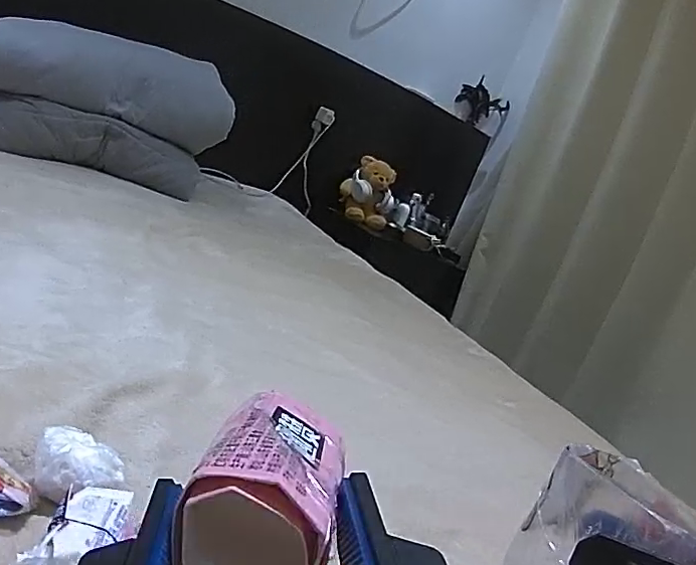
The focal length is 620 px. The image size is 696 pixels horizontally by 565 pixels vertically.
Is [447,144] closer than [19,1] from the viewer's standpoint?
No

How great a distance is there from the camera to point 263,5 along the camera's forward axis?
199.1 cm

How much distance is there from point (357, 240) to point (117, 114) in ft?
3.58

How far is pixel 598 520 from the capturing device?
188 millimetres

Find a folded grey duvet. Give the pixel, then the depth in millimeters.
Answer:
[98,127], 1384 millimeters

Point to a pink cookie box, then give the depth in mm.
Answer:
(258, 520), 96 mm

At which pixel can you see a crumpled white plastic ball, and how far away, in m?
(77,459), 0.320 m

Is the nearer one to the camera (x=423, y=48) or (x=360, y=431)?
(x=360, y=431)

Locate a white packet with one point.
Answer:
(72, 540)

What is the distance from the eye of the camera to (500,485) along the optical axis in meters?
0.64

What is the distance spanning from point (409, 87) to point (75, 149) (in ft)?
4.78

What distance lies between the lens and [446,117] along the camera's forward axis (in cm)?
249.8

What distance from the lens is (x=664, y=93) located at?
1801 mm

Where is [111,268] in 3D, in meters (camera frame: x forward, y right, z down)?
(0.768, -0.306, -0.021)

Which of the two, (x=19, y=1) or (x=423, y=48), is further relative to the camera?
(x=423, y=48)

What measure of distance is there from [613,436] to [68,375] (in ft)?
4.93

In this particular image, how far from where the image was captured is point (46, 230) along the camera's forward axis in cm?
81.3

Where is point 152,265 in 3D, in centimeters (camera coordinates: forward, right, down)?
(85.3, -27.6, -2.6)

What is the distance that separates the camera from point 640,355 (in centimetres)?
158.8

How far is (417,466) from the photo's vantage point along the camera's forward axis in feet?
1.95

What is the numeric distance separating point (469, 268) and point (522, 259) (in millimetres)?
250
